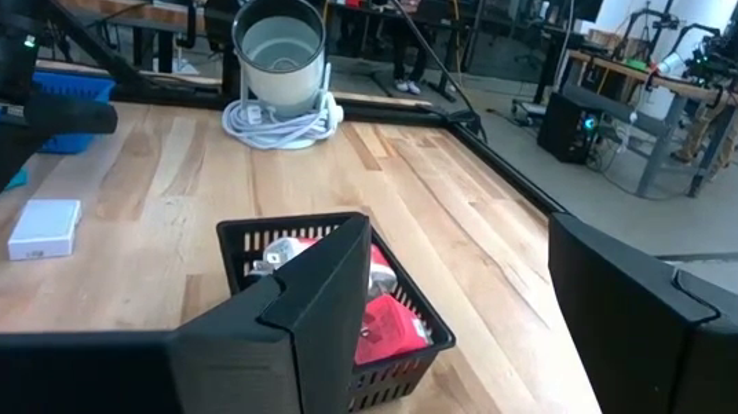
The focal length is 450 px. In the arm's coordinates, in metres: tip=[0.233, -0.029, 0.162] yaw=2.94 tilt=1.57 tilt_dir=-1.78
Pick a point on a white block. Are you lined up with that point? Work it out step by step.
White block: pixel (40, 240)
Spot straight below the gripper: below the image
Offset right in the image ≈ -0.269 m
Offset up in the image ≈ 0.187 m
Image right, in the arm's axes = (cos(yaw), sin(yaw)) = (cos(2.94), sin(2.94)) = (-0.980, 0.200)
Image up, in the arm's axes = (-sin(yaw), cos(yaw)) = (-0.200, -0.980)
Move = offset right × image right + offset up × image up = -0.269 × (-0.980, 0.200) + 0.187 × (-0.200, -0.980) = (0.226, -0.237) m
Goal = tip + move = (0.233, -0.029) + (0.226, -0.237) = (0.459, -0.266) m
Distance to move = √(0.226² + (-0.237)²) = 0.327 m
Lined up (within 0.02 m)? 0.327 ≥ 0.02, so no
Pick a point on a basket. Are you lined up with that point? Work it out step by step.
Basket: pixel (387, 378)
Spot straight below the gripper: below the image
Offset right in the image ≈ -0.008 m
Offset up in the image ≈ 0.099 m
Image right, in the arm's axes = (cos(yaw), sin(yaw)) = (cos(2.94), sin(2.94)) = (-0.980, 0.200)
Image up, in the arm's axes = (-sin(yaw), cos(yaw)) = (-0.200, -0.980)
Move = offset right × image right + offset up × image up = -0.008 × (-0.980, 0.200) + 0.099 × (-0.200, -0.980) = (-0.012, -0.099) m
Goal = tip + move = (0.233, -0.029) + (-0.012, -0.099) = (0.221, -0.128) m
Distance to move = √((-0.012)² + (-0.099)²) = 0.100 m
Lined up (within 0.02 m)? 0.100 ≥ 0.02, so no
